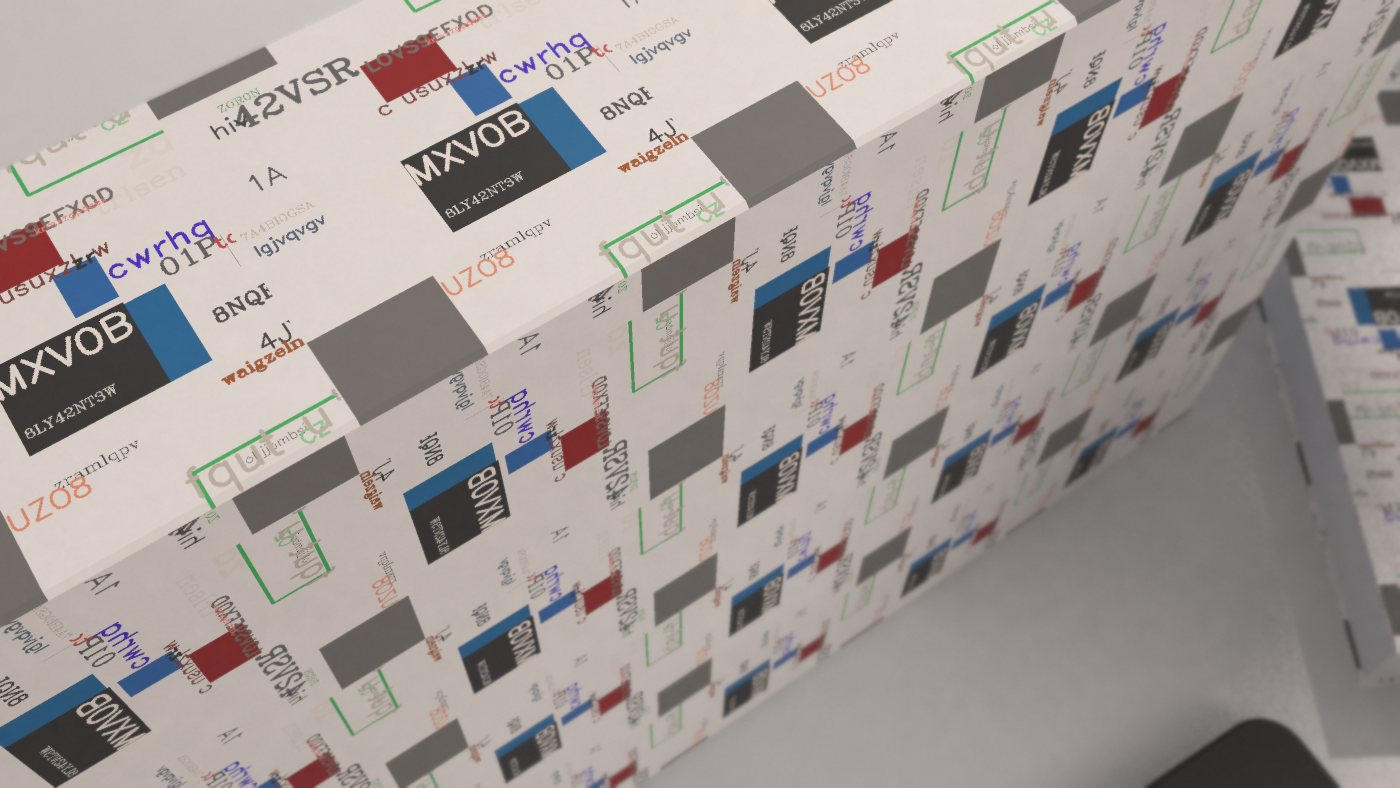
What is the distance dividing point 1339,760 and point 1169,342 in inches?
4.39

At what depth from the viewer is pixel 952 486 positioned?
1.086 ft

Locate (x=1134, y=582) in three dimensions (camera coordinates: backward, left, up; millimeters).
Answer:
(-390, -111, -48)

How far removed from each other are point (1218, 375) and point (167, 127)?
31.2cm

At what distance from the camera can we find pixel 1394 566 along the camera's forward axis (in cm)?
36.7

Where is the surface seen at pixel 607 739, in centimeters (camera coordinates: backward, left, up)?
(-31.9, 1.9, -7.2)

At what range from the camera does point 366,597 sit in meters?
0.20

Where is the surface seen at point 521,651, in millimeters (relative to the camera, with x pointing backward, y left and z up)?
(-252, 29, -42)

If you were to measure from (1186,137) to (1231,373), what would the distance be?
0.589ft

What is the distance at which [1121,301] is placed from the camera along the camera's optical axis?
30.4cm

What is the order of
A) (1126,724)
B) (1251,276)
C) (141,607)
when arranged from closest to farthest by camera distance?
(141,607) < (1251,276) < (1126,724)

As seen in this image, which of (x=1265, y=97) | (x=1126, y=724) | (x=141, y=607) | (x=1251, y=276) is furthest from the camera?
(x=1126, y=724)

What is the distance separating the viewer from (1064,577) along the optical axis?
390 millimetres

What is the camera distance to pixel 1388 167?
16.83 inches

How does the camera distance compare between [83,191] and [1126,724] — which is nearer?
[83,191]

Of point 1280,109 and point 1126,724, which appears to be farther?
point 1126,724

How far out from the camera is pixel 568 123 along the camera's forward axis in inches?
7.57

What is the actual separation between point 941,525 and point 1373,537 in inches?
4.33

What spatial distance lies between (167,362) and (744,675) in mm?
197

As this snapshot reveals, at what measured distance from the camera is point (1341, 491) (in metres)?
0.39

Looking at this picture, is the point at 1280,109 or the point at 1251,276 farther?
the point at 1251,276

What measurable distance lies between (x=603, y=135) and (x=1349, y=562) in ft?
0.88

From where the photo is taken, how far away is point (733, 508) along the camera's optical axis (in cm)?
26.1
